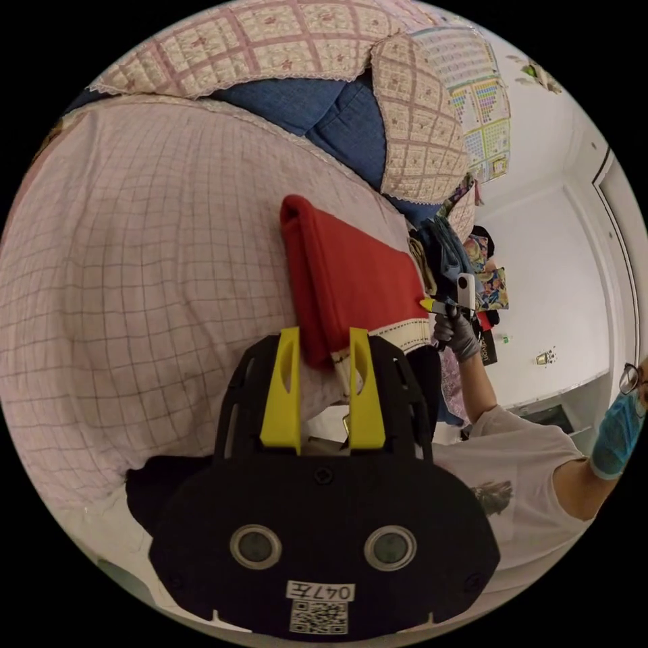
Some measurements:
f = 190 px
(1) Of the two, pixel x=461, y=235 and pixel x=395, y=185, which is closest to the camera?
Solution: pixel x=395, y=185
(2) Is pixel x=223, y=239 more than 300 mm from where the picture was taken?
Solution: no
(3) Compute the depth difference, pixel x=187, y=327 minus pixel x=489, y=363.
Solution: about -1926 mm
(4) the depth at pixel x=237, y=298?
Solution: about 185 mm
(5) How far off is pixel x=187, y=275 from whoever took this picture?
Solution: about 149 mm
